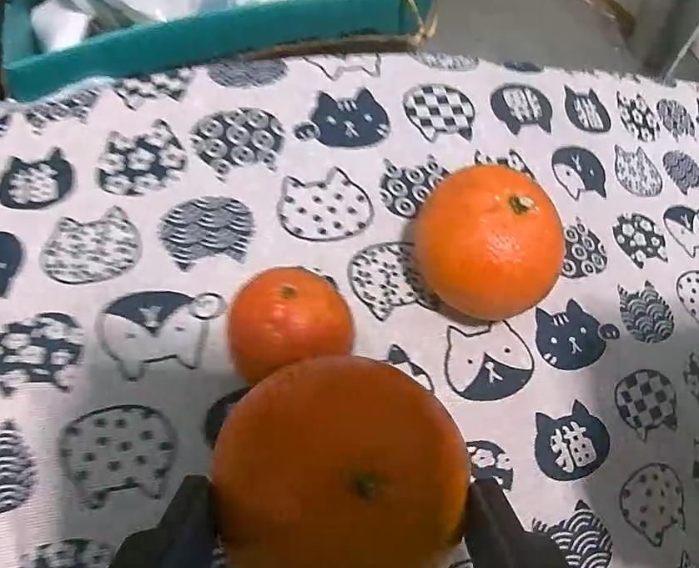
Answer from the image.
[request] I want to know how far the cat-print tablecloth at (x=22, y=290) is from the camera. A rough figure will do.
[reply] Depth: 18 cm.
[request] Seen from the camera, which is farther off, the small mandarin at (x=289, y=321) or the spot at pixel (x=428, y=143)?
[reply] The spot at pixel (x=428, y=143) sits farther back.
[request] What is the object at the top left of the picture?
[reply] It is a teal open container, like a box or tray, with some things inside.
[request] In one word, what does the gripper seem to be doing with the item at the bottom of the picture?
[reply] Grasping
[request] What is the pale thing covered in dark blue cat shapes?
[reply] It is a patterned cloth covering the surface.
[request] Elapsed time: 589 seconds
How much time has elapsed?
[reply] The elapsed time is 589 seconds.
